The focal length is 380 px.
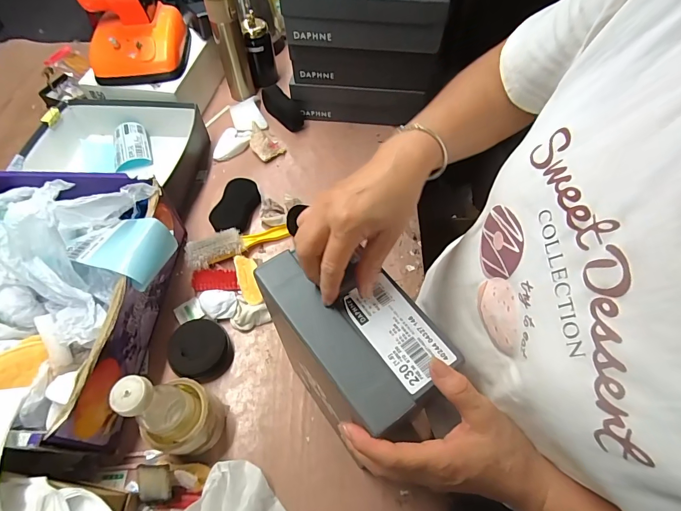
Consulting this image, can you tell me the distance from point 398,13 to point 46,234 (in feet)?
2.140

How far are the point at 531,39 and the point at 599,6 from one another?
65mm

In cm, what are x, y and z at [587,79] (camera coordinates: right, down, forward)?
(16.0, -11.4, 24.7)

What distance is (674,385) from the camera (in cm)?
17.7

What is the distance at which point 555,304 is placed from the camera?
23.5cm

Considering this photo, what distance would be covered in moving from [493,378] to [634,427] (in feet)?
0.434

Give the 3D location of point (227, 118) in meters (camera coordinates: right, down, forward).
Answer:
(-0.277, -0.336, 0.942)

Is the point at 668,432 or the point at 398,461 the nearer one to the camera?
the point at 668,432

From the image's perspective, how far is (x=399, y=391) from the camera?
0.297 meters

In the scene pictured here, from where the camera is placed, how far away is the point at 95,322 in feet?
1.728

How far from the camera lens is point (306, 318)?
33.2 centimetres

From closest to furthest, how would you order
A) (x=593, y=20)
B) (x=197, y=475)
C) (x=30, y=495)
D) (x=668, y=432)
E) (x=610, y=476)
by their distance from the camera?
(x=668, y=432) < (x=610, y=476) < (x=593, y=20) < (x=30, y=495) < (x=197, y=475)

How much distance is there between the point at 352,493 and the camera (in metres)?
0.516

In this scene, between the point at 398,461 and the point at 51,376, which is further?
the point at 51,376

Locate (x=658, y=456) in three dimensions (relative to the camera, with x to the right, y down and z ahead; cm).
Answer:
(15.3, 9.7, 18.4)

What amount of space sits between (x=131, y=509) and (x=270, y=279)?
0.390 metres

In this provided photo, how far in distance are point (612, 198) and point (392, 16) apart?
1.994 feet

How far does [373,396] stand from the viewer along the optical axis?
0.971ft

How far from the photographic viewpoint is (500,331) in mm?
289

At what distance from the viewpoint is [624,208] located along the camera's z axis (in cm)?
20.2

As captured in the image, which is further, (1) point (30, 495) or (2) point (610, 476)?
(1) point (30, 495)

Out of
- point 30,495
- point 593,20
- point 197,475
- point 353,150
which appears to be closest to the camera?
point 593,20

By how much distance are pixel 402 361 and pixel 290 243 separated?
1.519 ft
